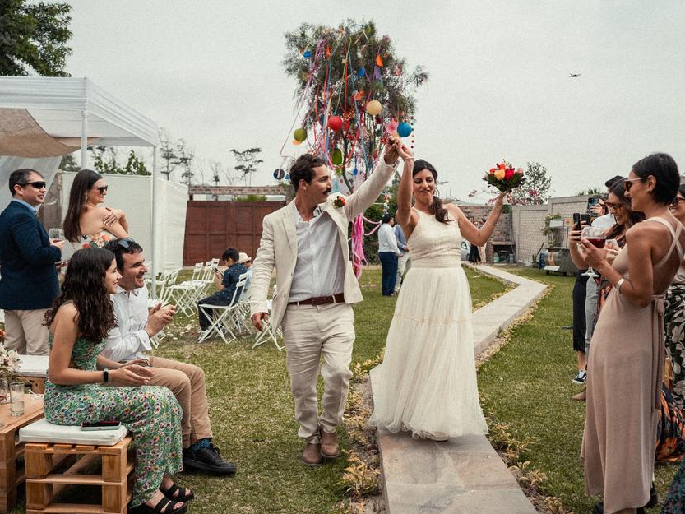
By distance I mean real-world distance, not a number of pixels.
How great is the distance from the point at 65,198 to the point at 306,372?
15.3 metres

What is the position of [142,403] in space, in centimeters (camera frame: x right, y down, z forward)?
(-105, 77, 331)

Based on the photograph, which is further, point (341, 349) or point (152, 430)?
point (341, 349)

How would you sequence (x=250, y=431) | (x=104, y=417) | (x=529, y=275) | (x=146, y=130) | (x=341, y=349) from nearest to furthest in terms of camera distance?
1. (x=104, y=417)
2. (x=341, y=349)
3. (x=250, y=431)
4. (x=146, y=130)
5. (x=529, y=275)

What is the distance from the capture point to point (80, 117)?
935 cm

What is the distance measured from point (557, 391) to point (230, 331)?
4.61 meters

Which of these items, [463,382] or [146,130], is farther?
[146,130]

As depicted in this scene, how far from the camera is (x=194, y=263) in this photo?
22.6 m

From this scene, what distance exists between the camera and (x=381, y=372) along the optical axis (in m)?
4.47

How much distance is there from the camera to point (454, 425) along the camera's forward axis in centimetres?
404

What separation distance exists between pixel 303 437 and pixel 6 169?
33.3 ft

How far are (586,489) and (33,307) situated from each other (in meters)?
4.15

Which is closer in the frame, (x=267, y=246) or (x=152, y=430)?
(x=152, y=430)

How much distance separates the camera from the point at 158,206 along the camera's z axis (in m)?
16.7

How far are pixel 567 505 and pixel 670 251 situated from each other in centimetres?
158

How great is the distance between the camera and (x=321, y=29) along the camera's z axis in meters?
16.4

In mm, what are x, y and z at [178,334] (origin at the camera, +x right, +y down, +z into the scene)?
(-2367, 1126, 9140)

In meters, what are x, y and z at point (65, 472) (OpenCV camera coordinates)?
(-1.51, 1.18, 3.44)

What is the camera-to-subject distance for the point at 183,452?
407 centimetres

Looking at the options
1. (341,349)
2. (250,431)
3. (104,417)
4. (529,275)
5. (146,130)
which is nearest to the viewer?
(104,417)

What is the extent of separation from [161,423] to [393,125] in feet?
6.97

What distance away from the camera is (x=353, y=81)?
10.7 meters

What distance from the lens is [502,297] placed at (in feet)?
44.4
